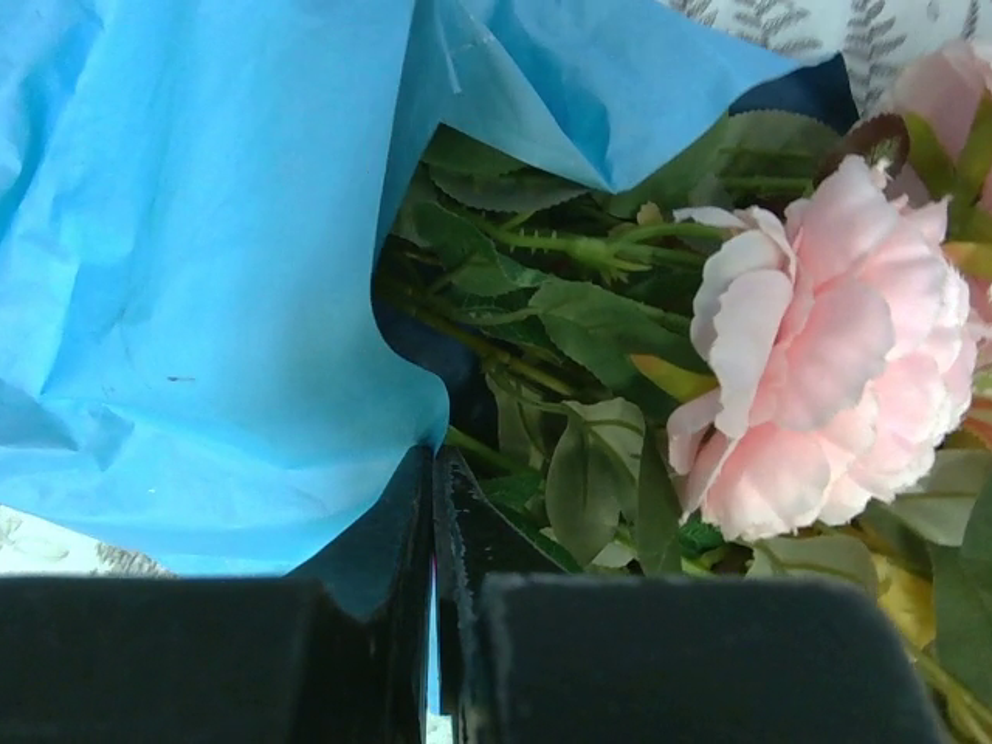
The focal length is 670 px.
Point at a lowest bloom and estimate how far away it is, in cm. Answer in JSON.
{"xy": [830, 337], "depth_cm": 11.7}
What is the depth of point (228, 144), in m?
0.127
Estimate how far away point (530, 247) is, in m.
0.163
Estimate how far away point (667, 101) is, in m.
0.152
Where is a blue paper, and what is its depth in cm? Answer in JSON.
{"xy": [113, 171], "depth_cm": 13.1}
